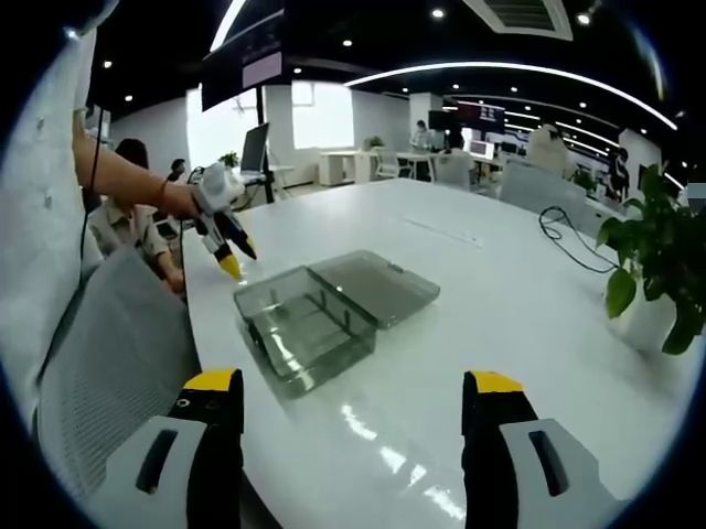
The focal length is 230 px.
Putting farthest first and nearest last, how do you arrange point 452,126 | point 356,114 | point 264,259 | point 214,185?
point 356,114, point 452,126, point 264,259, point 214,185

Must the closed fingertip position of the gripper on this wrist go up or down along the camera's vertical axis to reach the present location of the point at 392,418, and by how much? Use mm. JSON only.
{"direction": "down", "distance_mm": 75}

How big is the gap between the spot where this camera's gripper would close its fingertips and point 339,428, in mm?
97

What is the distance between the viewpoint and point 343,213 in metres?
0.70

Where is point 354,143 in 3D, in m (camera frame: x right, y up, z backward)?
(0.017, 3.128, -5.192)

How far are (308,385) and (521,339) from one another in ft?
0.89

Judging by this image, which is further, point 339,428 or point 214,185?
point 214,185

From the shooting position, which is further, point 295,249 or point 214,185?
point 295,249

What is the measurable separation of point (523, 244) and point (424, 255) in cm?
31.4

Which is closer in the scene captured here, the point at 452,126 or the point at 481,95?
the point at 452,126

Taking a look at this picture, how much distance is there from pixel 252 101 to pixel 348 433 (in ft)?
17.46

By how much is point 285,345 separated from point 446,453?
0.21 meters

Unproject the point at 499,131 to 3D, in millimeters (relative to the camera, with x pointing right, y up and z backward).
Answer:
(1619, 1546, -1895)

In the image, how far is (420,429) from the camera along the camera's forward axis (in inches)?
6.66

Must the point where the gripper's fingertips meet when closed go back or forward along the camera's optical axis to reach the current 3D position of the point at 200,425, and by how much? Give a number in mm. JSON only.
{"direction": "back", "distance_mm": 69}

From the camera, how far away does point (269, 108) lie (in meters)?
3.85

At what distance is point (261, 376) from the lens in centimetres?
22.4

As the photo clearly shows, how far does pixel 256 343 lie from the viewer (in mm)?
217

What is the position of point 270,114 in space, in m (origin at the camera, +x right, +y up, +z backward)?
(-1.756, 3.304, -3.916)

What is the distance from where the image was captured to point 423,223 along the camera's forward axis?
2.015 ft

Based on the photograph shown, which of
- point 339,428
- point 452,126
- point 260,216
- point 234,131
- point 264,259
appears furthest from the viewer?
point 234,131

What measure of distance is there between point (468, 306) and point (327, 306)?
205mm

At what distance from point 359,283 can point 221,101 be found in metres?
1.11

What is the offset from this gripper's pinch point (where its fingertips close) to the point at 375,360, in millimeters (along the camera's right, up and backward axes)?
(20, -39, -119)

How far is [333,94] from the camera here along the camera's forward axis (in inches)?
172.65

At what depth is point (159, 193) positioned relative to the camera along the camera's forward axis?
0.27 meters

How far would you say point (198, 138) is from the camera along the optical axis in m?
3.29
